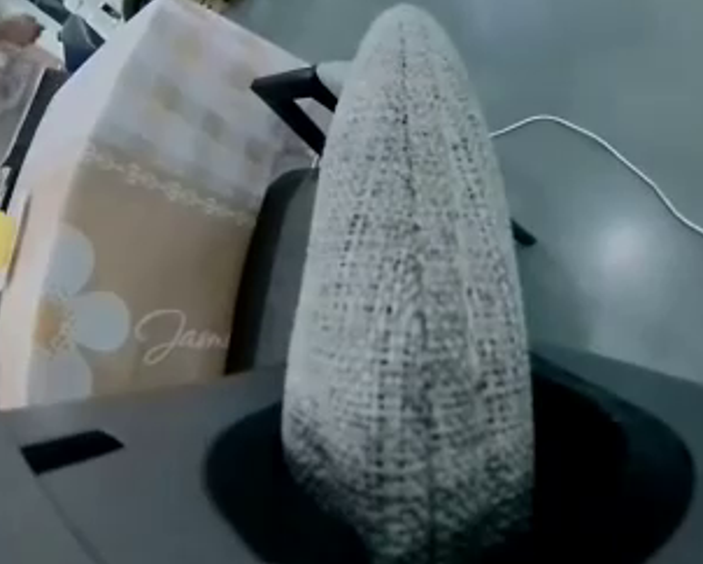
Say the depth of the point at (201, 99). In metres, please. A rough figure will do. Around 0.39 metres.
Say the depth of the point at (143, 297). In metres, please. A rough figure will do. Around 0.39 metres.
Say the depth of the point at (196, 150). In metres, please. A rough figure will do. Around 0.40 metres.
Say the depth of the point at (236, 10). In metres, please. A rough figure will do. Around 2.02 metres.
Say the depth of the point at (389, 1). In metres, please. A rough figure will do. Around 1.18 metres.
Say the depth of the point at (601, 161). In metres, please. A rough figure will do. Around 0.66 metres.
